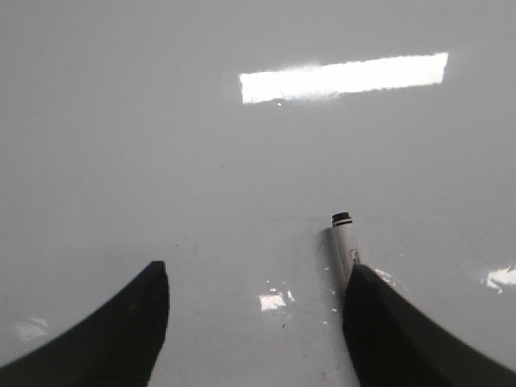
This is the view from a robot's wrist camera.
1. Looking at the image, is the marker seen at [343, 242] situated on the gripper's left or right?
right
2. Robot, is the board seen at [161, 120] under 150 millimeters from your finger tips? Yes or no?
no
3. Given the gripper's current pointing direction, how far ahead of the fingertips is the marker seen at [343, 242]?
172 millimeters
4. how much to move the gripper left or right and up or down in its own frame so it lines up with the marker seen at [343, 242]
right by 68 millimeters, down by 83 millimeters
